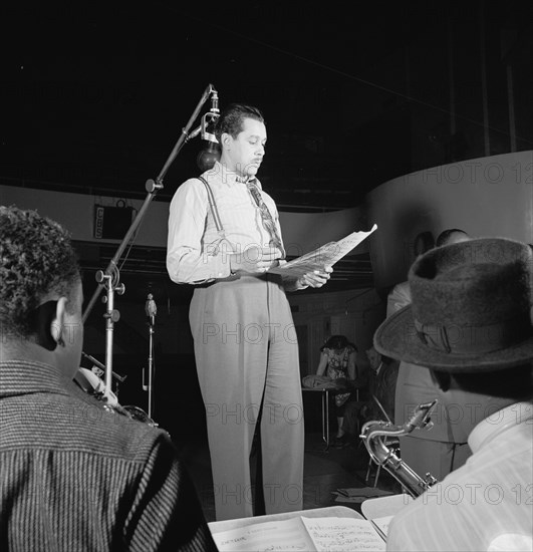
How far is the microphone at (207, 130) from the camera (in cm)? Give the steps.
Opposite edges: (213, 88), (205, 171)
True span parallel to the image plane ≈ 39.0 cm
Span in the image = sqrt((213 - 205)^2 + (171 - 88)^2) = 83 px
Focal length ≈ 580 px
Distance from the camera = focal length * true span / span in the image = 580 * 39.0 / 83 = 272.5 cm
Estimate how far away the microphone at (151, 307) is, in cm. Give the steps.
Opposite edges: (150, 293), (152, 326)
True span parallel to the image plane ≈ 22.4 cm
Span in the image = sqrt((152 - 150)^2 + (326 - 293)^2) = 33 px
Distance from the camera = focal length * true span / span in the image = 580 * 22.4 / 33 = 393.7 cm
